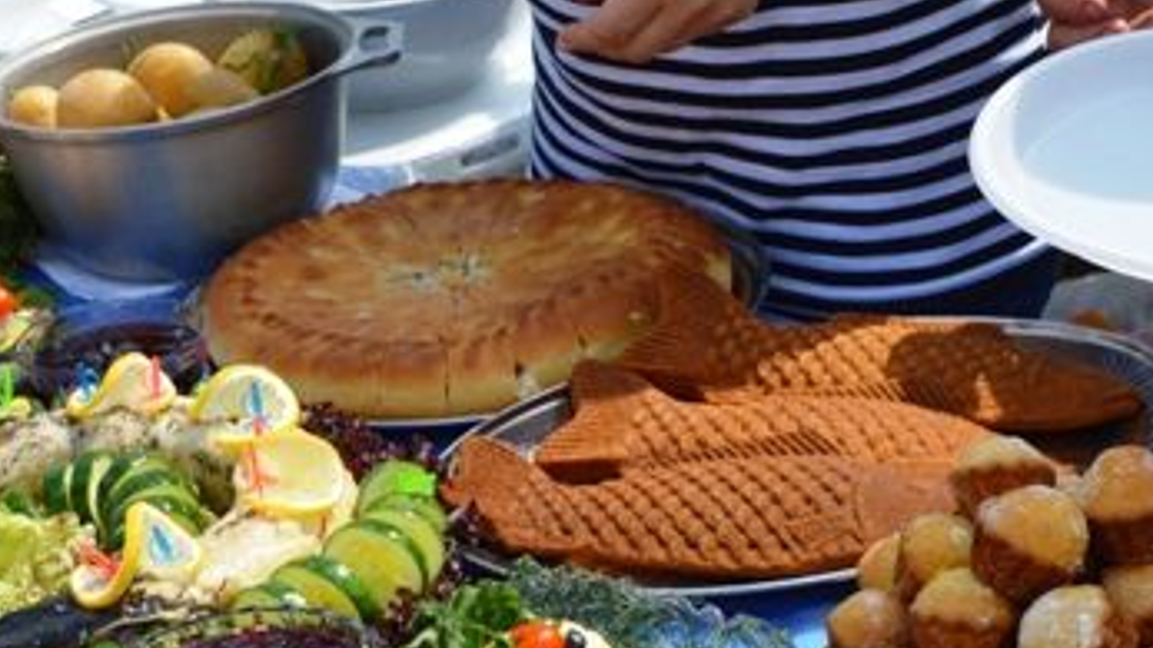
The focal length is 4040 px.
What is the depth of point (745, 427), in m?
1.936
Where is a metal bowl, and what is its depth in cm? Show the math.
Pixel: (177, 161)
Edge pixels: (18, 177), (403, 44)
Size in the image = sqrt((403 - 18)**2 + (177 - 44)**2) = 407 px
True size ~ 22.7 cm
Depth = focal length * true size / size in the image = 4040 * 22.7 / 407 = 225.3 cm
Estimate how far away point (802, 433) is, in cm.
192.6
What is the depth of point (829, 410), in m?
1.935
